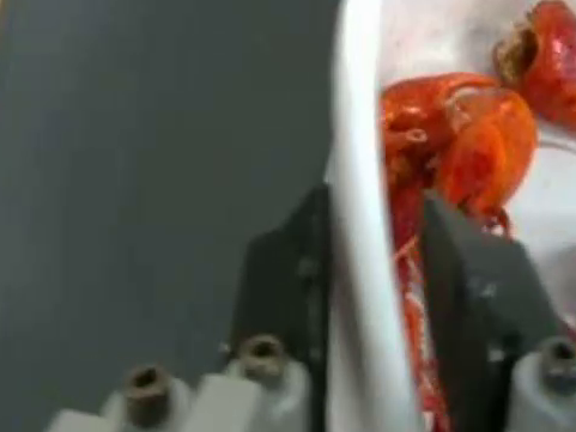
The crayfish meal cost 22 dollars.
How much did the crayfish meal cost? The crayfish meal cost 22 dollars.
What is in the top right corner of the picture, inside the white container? A red shellfish piece, likely crayfish shell
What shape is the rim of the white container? The visible part of the rim is a long, gently curved edge.
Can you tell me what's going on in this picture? A gripper with dark fingers is holding the rim of a white container that has glossy red-orange pieces, which look like crayfish shells, inside it, over a dark grey surface.
What's the distance from my viewpoint to the crayfish shells near x=459, y=140 in millimeters? A rough figure will do. 169
